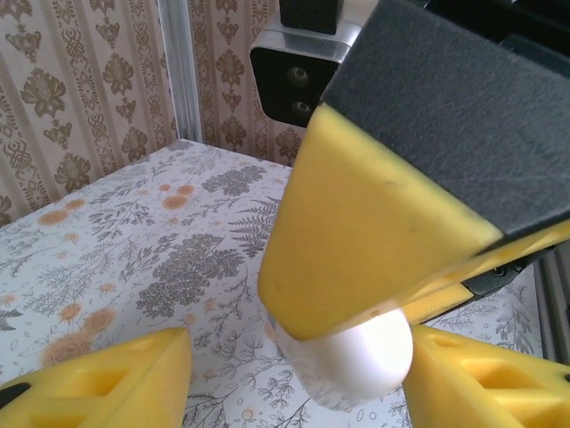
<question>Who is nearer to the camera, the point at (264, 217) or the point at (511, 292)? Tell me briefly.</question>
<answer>Should be the point at (511, 292).</answer>
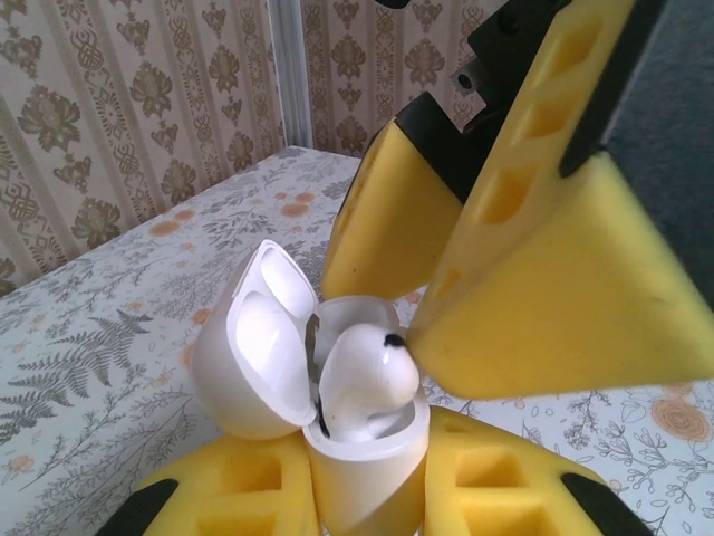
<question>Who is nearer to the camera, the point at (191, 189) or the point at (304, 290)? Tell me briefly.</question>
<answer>Should be the point at (304, 290).</answer>
